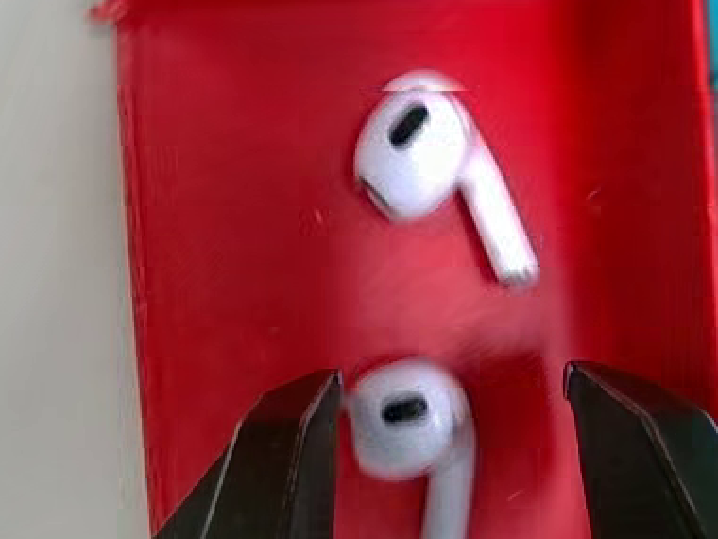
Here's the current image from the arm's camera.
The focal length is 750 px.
Report the depth value at the surface at x=577, y=70. Use meters. Reply in plain English.
Answer:
The surface at x=577, y=70 sits about 0.121 meters away.
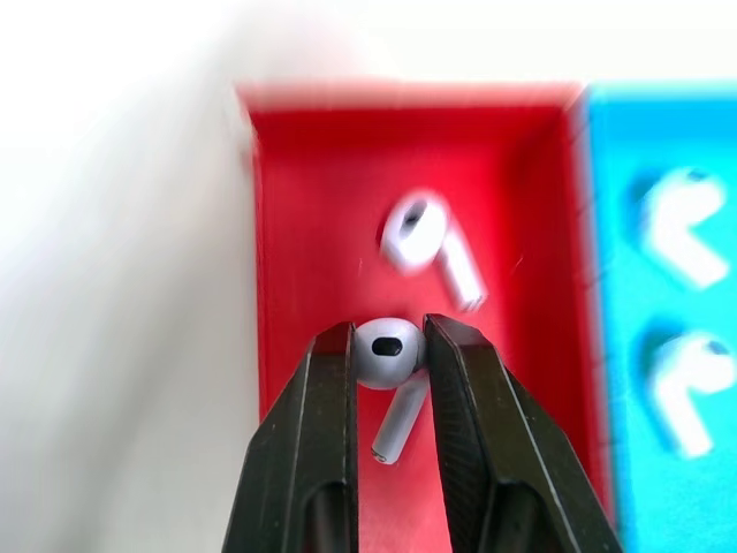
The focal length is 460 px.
Report the depth value at the surface at x=706, y=270. Use meters. Reply in plain English.
Answer:
The surface at x=706, y=270 sits about 0.148 meters away.
